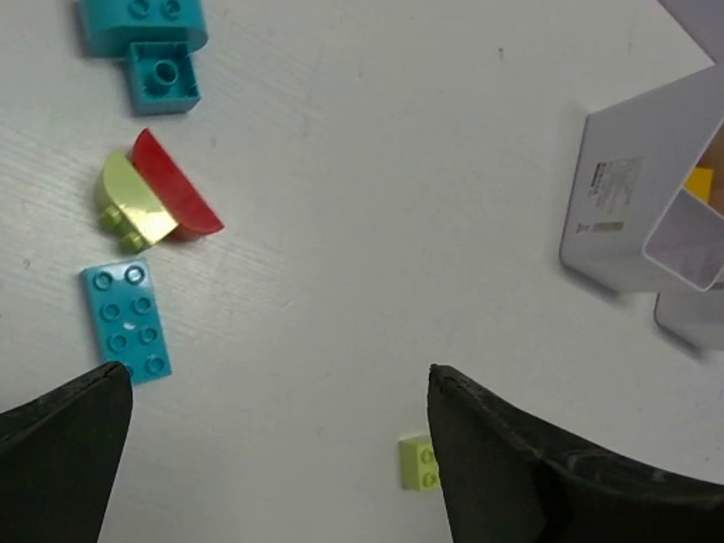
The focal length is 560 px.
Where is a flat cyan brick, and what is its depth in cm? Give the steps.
Pixel: (127, 320)
Endpoints: (112, 264), (140, 384)
Span in pixels = √((140 − 112)² + (384 − 264)²) = 123 px
Physical span ≈ 6.3 cm
Depth = focal length × physical span ÷ span in pixels = 560 × 6.3 ÷ 123 = 28.7 cm
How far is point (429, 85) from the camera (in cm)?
40.2
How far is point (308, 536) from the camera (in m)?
0.35
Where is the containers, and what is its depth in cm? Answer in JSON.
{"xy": [611, 203], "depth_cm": 43.2}
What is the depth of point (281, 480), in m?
0.34
